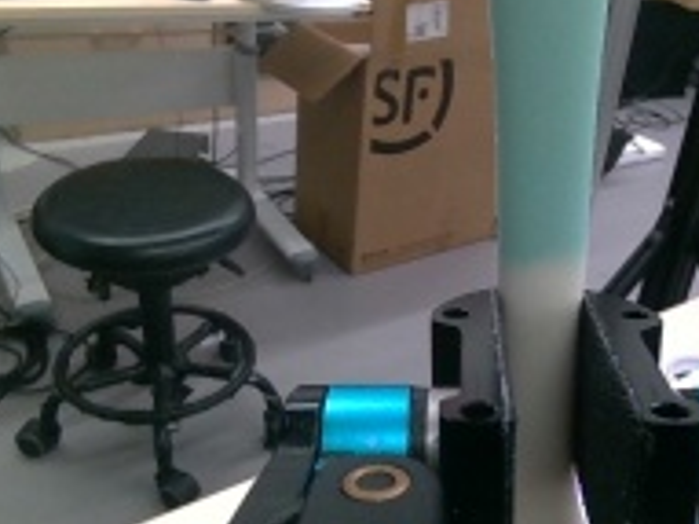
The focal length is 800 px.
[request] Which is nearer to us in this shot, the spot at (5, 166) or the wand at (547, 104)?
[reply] The wand at (547, 104)
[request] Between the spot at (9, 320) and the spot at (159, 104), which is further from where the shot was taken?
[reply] The spot at (159, 104)
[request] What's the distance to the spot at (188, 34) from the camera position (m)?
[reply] About 1.98 metres
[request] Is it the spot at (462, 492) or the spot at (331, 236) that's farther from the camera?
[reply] The spot at (331, 236)
